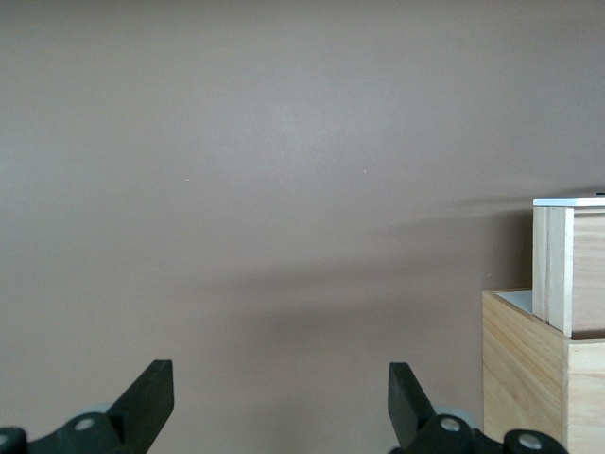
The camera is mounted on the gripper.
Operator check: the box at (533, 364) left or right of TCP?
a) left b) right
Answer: b) right
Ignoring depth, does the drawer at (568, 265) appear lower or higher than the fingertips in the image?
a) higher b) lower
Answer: a) higher
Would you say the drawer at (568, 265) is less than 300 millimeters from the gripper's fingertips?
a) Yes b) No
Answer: b) No
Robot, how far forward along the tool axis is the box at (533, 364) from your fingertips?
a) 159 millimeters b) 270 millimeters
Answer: b) 270 millimeters
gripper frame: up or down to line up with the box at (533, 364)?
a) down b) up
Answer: a) down
